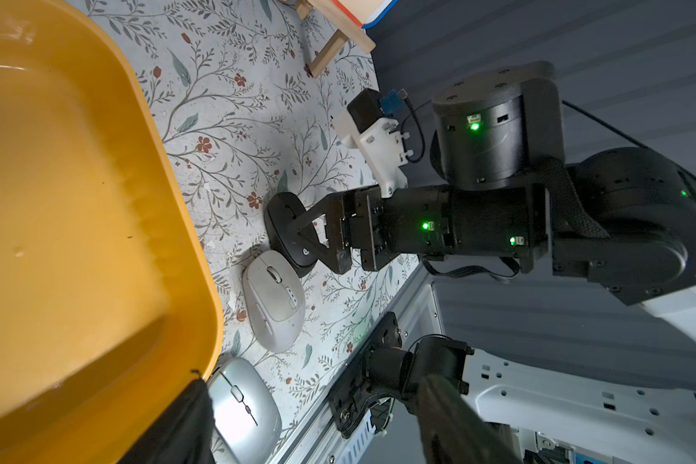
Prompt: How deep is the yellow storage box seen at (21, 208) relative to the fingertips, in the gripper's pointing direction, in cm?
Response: 11.1

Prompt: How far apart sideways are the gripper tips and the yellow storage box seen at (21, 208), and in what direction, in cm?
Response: left by 18.2

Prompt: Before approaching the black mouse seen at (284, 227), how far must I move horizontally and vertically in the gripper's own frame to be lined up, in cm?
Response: left by 2.9, down by 6.5

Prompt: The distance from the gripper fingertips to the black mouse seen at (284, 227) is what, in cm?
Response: 23.9

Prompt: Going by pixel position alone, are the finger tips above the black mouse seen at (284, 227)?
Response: no

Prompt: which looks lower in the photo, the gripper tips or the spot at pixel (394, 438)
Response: the spot at pixel (394, 438)

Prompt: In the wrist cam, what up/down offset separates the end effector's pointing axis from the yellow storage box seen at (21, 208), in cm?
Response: up by 0.9

